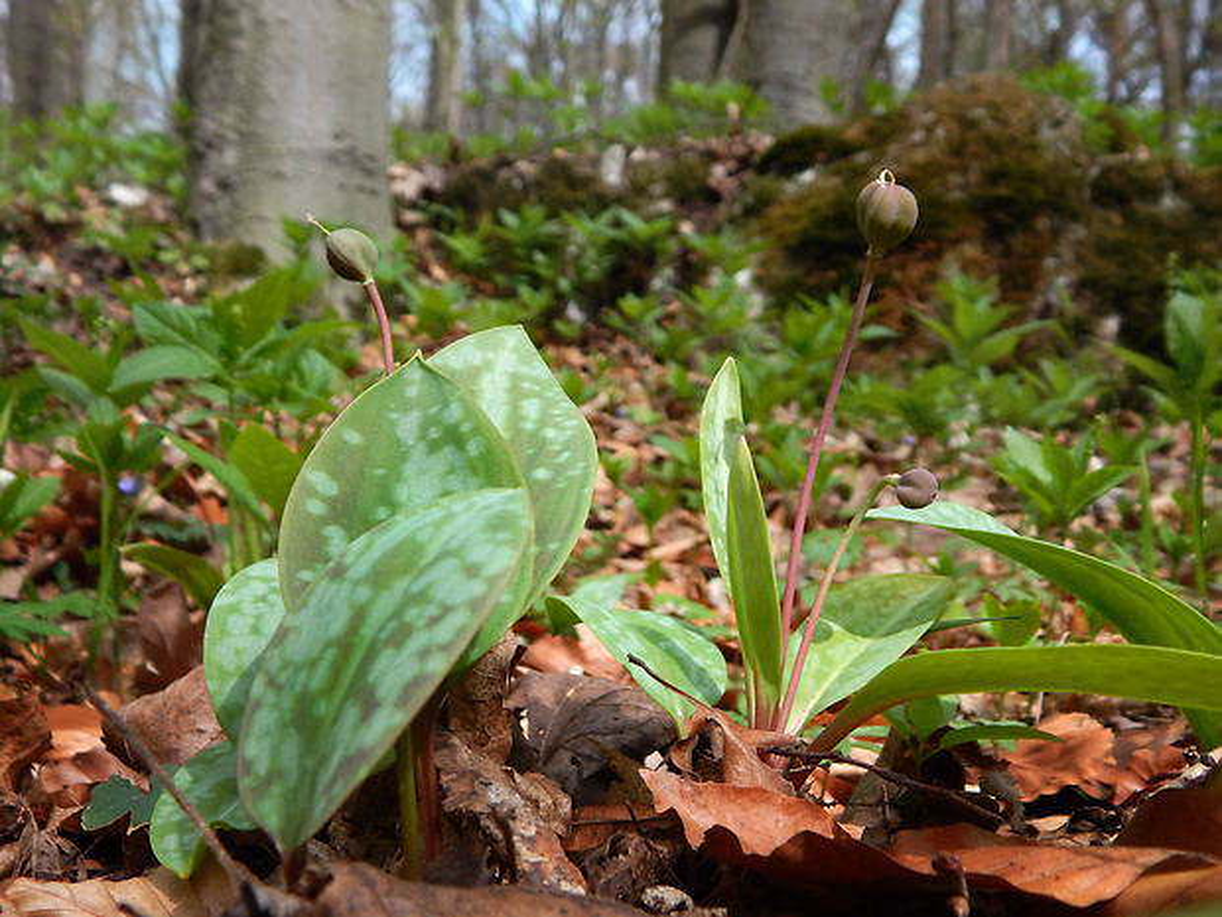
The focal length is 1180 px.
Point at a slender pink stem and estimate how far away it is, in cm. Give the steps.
Pixel: (816, 456)
Endpoints: (773, 724), (868, 255)
Apparent size = sqrt((868 - 773)**2 + (724 - 255)**2) = 479 px
Real size ~ 12.1 cm
Distance from the camera = focal length * real size / apparent size = 1180 * 12.1 / 479 = 29.8 cm
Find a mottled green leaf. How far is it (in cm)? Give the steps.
Pixel: (373, 651)
Endpoints: (251, 809), (499, 490)
Apparent size = sqrt((499 - 251)**2 + (809 - 490)**2) = 404 px
Real size ~ 7.0 cm
Distance from the camera = focal length * real size / apparent size = 1180 * 7.0 / 404 = 20.4 cm
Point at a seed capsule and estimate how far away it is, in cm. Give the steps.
Pixel: (885, 213)
Endpoints: (882, 253), (887, 170)
Apparent size = sqrt((887 - 882)**2 + (253 - 170)**2) = 83 px
Real size ~ 2.0 cm
Distance from the camera = focal length * real size / apparent size = 1180 * 2.0 / 83 = 28.4 cm
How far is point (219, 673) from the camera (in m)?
0.25
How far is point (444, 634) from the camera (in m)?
0.19
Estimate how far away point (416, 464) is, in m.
0.24
